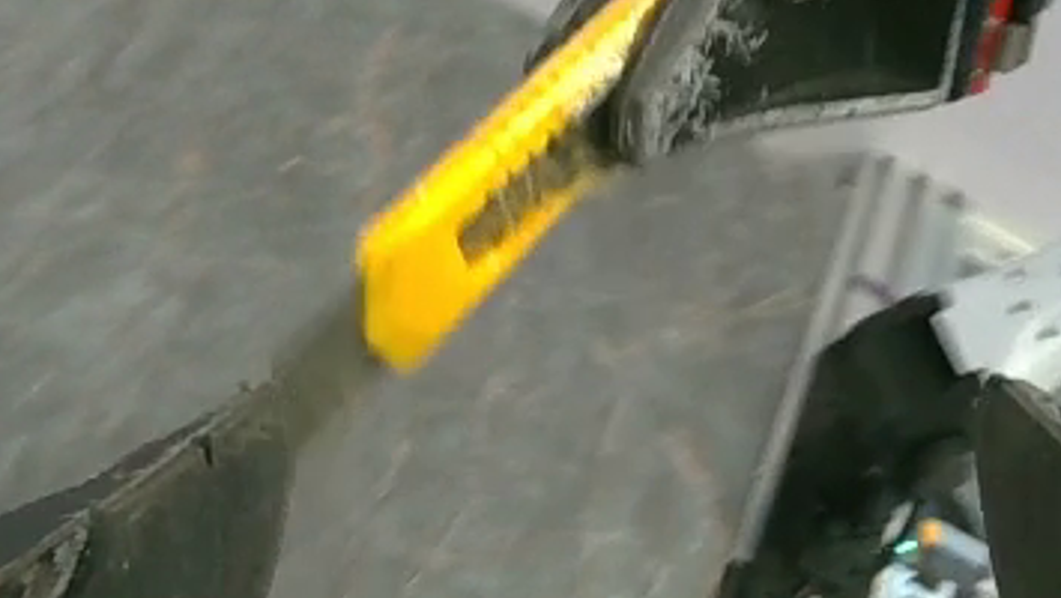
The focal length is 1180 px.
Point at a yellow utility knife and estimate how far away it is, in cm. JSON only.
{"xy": [434, 252], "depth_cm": 15.7}
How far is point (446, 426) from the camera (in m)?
0.62
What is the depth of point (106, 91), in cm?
66.8
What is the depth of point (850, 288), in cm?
79.6
